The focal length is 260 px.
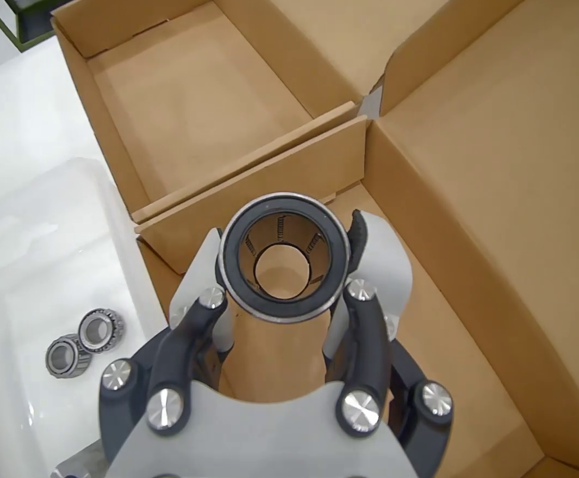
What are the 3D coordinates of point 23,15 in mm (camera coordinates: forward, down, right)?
(997, -1057, -1259)

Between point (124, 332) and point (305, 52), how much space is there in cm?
31.5

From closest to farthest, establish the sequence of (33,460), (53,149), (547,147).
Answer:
1. (547,147)
2. (33,460)
3. (53,149)

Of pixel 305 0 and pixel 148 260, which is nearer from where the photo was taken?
pixel 148 260

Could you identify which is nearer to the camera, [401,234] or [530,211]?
[530,211]

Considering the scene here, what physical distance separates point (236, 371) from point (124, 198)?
169 mm

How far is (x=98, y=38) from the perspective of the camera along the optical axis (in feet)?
0.989

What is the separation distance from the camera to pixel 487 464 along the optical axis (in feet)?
0.648

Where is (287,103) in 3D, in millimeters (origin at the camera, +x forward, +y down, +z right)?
(289, -154, -3)

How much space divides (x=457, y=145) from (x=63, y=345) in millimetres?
353

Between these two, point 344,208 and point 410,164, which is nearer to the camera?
point 410,164

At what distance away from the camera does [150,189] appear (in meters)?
0.264

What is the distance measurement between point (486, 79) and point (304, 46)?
0.523 ft

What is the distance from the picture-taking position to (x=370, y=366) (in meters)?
0.068

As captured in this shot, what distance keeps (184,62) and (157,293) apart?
30.1 centimetres

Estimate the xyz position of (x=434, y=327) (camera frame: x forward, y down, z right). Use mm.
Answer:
(226, 76, 123)

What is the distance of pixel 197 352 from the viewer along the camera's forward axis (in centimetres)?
7.6

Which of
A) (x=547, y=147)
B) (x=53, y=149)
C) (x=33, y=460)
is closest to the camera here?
(x=547, y=147)

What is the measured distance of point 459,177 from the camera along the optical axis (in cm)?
17.7

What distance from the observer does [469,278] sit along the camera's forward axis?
0.193m

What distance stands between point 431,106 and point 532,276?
0.425ft

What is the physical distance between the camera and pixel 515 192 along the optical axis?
0.531ft

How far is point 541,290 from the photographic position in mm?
158
